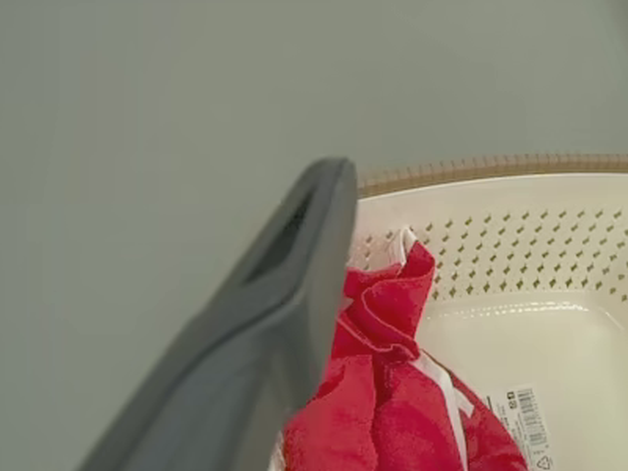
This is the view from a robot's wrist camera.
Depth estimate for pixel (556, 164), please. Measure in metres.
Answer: Somewhere near 0.385 m.
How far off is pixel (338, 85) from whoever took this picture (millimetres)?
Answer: Looks like 571 mm.
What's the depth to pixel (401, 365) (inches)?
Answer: Depth: 16.3 in.
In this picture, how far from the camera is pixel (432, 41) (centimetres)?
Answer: Pixel (432, 41) sits about 59.6 cm away.
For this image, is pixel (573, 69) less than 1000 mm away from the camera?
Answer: Yes
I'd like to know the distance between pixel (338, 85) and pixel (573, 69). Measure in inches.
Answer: roughly 7.6 in
